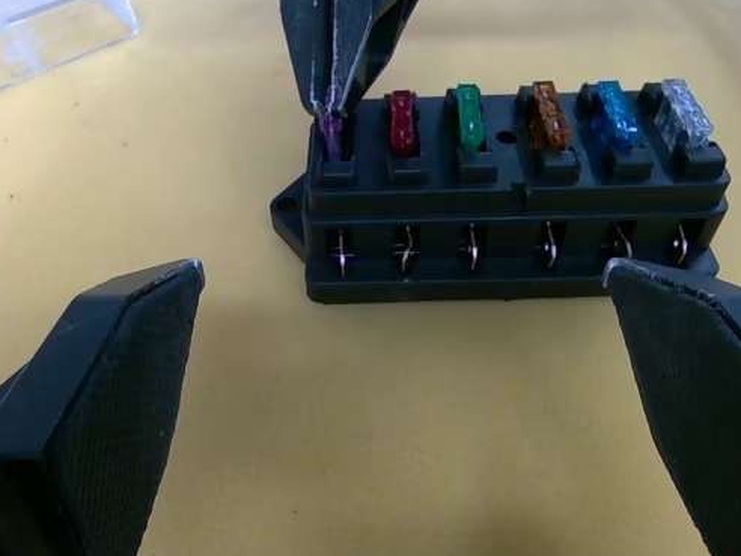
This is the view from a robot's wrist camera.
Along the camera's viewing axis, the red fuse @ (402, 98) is 0.138 m out.
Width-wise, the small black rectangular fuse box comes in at 0.050 m.
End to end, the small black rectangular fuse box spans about 0.106 m.
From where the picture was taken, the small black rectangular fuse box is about 0.127 m away.
